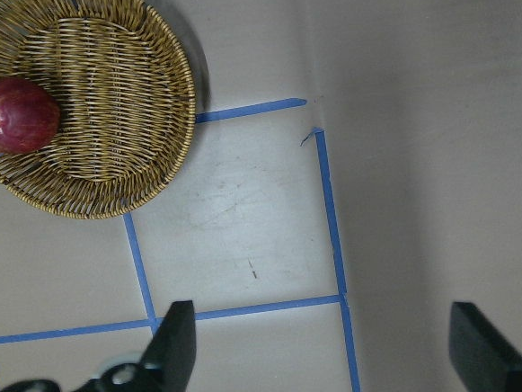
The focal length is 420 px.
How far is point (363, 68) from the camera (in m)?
0.442
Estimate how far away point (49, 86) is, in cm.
45.4
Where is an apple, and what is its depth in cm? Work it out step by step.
Pixel: (23, 112)
Edges: (24, 79), (24, 153)
Span in the image = 153 − 79 = 74 px
Actual span ≈ 7.4 cm
Distance = focal length × actual span / span in the image = 420 × 7.4 / 74 = 42.0 cm
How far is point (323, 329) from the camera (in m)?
0.502
